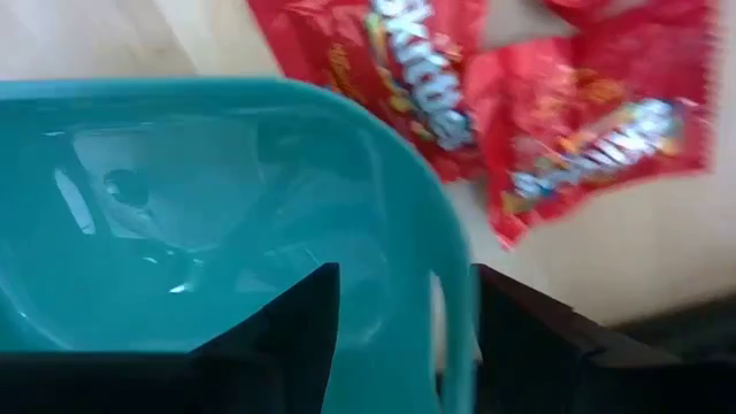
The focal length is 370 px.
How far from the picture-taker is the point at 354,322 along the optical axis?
0.563 feet

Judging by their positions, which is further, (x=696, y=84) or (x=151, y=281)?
(x=151, y=281)

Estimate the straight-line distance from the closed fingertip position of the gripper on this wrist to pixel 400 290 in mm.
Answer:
55

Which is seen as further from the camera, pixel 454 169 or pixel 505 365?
pixel 454 169

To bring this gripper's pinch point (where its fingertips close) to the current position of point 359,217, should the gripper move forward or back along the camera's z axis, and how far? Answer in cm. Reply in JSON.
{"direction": "forward", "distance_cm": 3.9}

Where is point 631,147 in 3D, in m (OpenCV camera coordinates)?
(0.089, -0.021, 0.124)

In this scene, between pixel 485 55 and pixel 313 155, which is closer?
pixel 485 55

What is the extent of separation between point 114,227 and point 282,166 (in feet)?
0.264

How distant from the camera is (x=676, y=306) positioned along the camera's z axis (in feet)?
0.540

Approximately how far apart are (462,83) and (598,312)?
12.7cm

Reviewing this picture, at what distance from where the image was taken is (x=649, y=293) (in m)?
0.162

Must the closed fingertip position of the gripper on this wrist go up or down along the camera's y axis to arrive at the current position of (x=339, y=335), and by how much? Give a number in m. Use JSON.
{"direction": "down", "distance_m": 0.040}

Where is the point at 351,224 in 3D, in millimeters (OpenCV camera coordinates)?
(-6, 6, 150)

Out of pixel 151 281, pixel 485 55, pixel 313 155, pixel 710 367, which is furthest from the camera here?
pixel 151 281

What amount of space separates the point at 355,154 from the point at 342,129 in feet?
0.035

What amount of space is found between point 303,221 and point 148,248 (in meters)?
0.070

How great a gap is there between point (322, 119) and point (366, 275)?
0.069 metres

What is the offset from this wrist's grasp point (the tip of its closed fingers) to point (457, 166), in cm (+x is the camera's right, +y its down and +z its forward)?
(2.0, -3.3, 1.6)

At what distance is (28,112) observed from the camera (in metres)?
0.134

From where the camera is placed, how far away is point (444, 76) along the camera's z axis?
0.109 meters

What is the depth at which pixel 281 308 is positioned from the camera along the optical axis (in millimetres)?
73

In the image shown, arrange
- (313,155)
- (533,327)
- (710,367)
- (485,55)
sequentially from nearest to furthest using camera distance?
(710,367) < (533,327) < (485,55) < (313,155)

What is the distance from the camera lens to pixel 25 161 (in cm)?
14.3

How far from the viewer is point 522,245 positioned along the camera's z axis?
0.153 meters

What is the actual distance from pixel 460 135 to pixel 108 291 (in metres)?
0.170

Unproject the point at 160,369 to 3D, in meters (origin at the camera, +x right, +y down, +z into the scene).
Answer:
(-0.019, 0.015, 0.034)

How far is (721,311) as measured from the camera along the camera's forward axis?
155 millimetres
